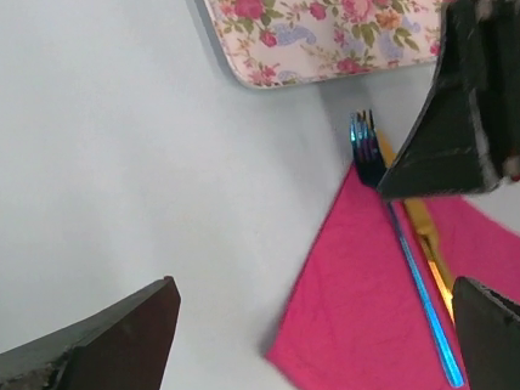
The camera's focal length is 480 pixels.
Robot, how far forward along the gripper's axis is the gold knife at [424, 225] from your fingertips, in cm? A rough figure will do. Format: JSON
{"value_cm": 16}
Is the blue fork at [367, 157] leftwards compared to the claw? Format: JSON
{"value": false}
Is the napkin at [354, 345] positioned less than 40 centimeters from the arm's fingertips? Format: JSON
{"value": true}
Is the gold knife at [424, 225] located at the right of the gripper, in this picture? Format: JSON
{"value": true}
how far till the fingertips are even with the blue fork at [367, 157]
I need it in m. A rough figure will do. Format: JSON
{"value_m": 0.19}
